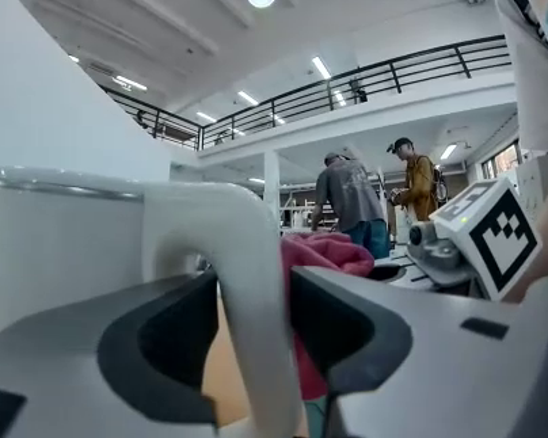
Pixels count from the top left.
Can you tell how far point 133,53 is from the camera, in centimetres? 422.0
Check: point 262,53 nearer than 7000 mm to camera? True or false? True
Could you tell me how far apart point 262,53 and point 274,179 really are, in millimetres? 3748
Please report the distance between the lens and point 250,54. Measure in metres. 4.658
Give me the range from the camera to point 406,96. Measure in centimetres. 277.2
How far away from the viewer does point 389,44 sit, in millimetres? 3078
